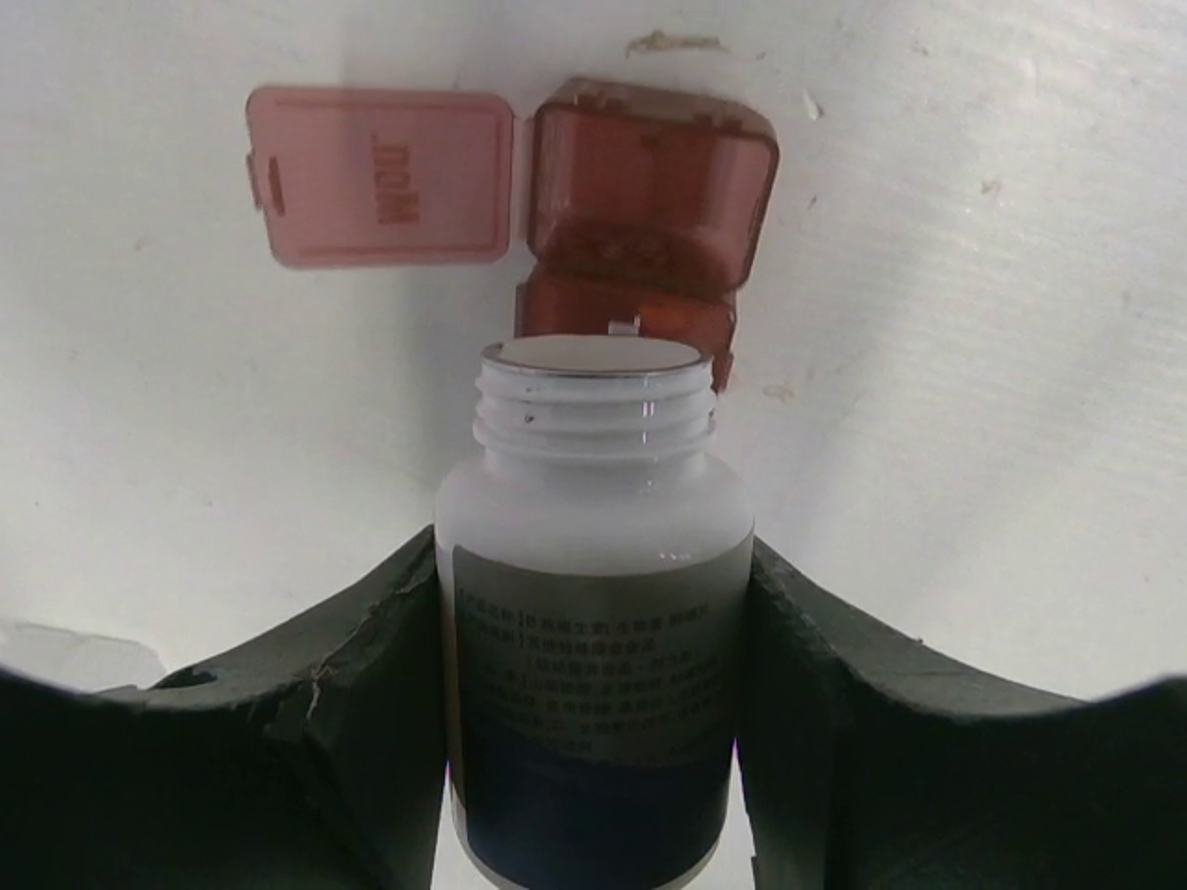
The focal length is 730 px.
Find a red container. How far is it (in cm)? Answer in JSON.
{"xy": [650, 190], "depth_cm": 11.7}
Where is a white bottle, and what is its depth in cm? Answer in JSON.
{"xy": [596, 533], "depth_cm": 9.6}
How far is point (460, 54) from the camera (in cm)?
12.7
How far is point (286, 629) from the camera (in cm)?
9.0
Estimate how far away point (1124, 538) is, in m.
0.169
